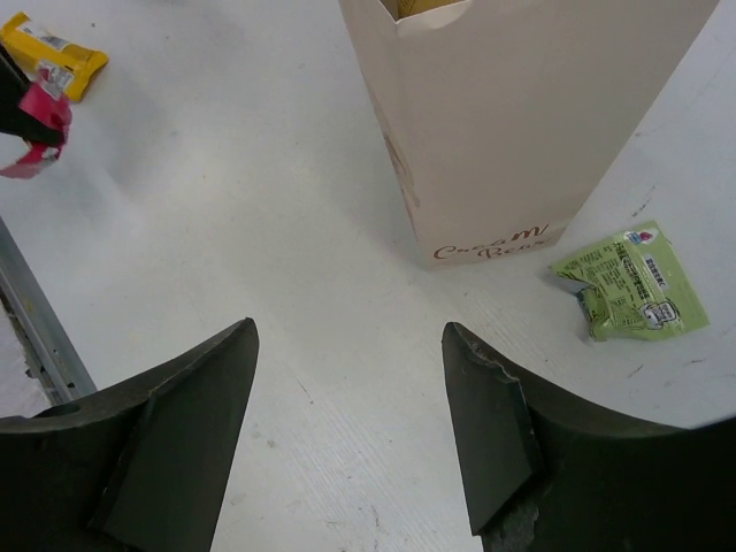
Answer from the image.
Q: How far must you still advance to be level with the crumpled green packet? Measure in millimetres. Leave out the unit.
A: 144
